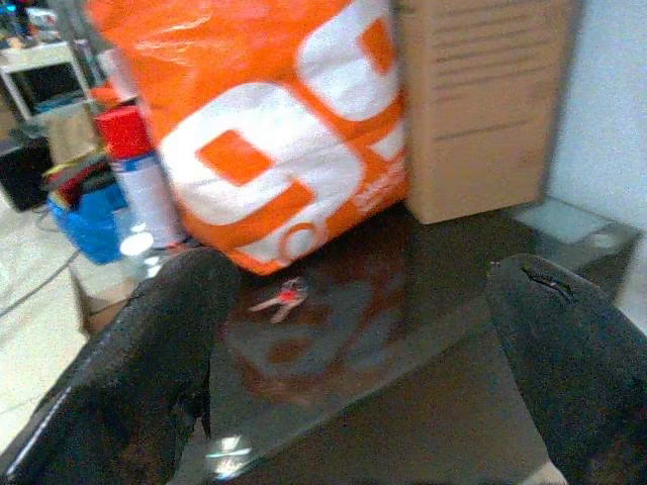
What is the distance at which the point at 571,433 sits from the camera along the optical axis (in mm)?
69

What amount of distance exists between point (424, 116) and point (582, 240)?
0.26 meters

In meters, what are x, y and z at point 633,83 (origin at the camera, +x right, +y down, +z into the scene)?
(0.362, -0.193, 0.477)

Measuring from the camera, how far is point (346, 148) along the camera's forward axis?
1.583 feet

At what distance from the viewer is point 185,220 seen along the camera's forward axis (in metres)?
0.52

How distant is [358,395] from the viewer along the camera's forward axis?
1.225 ft

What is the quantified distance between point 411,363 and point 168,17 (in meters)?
0.40

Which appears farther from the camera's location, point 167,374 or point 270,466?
point 270,466

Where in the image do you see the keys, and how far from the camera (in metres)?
(282,298), 0.482 metres

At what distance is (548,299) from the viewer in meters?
0.07

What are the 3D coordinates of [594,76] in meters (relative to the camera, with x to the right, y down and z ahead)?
(0.337, -0.214, 0.508)

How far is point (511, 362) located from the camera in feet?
0.29

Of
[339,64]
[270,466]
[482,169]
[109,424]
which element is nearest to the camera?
[109,424]

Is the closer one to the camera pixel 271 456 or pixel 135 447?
pixel 135 447

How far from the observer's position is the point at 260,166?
44.4 centimetres

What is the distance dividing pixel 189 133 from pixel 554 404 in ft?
1.37

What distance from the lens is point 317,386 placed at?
38.7cm

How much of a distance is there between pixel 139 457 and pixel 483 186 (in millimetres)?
562
